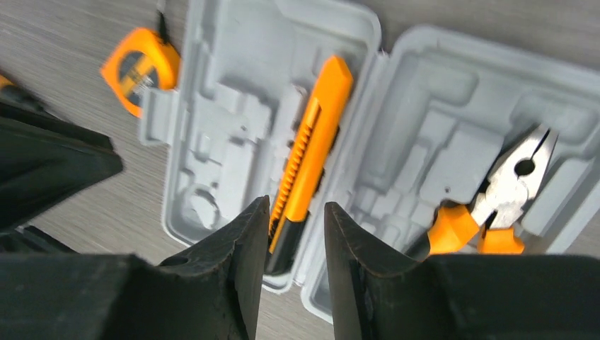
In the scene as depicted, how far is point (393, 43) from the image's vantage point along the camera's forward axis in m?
0.180

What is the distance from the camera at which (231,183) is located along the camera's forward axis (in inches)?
8.98

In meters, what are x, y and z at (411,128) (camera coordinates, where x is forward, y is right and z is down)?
(0.183, 0.066, -0.025)

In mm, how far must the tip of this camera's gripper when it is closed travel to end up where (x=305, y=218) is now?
66

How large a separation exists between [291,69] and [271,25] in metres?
0.032

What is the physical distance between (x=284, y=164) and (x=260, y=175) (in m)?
0.024

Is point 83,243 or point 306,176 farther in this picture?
point 83,243

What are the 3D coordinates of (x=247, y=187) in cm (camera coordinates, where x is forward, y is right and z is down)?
(22.6, -3.9, 1.2)

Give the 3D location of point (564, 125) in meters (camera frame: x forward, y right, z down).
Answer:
(0.158, 0.137, -0.024)

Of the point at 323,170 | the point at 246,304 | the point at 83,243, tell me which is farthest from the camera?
the point at 83,243

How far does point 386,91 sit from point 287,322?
0.702 ft

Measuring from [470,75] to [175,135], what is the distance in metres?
0.197

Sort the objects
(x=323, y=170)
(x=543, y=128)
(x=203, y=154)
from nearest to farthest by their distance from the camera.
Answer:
1. (x=543, y=128)
2. (x=323, y=170)
3. (x=203, y=154)

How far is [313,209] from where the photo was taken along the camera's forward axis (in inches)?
8.22

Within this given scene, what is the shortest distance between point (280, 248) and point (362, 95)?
11.8 centimetres

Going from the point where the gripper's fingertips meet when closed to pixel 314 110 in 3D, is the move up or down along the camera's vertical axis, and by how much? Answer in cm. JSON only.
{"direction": "up", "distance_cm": 5.4}

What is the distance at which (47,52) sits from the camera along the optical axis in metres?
0.280

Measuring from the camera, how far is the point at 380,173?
197 millimetres

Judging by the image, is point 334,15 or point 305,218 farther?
point 305,218

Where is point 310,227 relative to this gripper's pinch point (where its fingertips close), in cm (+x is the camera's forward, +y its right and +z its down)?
(6.4, 1.0, 2.2)

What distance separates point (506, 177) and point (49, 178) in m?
0.258

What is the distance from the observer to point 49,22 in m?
0.268

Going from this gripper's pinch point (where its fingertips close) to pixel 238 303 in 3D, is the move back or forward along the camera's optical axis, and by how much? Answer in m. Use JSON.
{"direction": "back", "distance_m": 0.083}

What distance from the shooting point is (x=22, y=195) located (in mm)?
172

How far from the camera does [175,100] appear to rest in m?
0.217

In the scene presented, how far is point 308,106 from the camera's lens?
0.189 meters

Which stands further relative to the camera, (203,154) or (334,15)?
(203,154)
